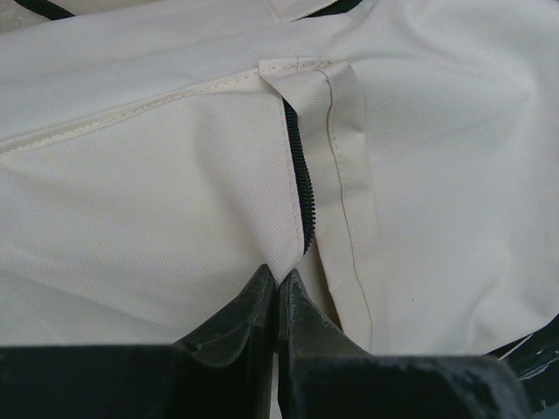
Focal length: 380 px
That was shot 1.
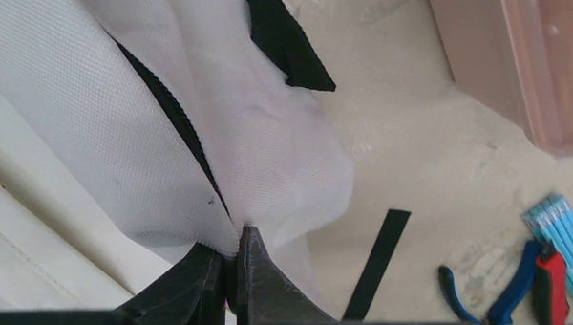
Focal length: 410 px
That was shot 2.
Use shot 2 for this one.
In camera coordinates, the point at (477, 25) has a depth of 0.270 metres.
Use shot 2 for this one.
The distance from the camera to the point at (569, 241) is 0.464 metres.
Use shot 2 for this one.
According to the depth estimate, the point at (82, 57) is 0.116 metres from the camera.
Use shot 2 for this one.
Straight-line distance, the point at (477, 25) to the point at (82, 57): 0.244 metres.
